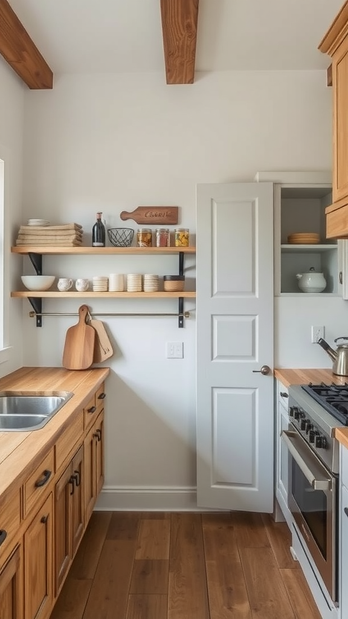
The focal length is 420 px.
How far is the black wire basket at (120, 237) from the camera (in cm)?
263.3
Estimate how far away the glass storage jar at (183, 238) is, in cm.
257.0
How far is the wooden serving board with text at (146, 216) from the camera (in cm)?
266.8
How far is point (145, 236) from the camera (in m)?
2.59
